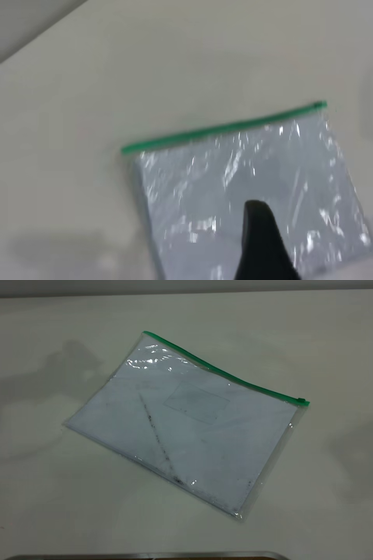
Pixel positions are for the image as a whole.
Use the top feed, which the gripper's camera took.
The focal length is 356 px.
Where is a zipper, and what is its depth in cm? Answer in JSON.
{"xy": [221, 130], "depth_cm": 45.8}
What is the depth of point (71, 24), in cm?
46.3
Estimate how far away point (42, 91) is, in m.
0.43
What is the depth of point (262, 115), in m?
0.47
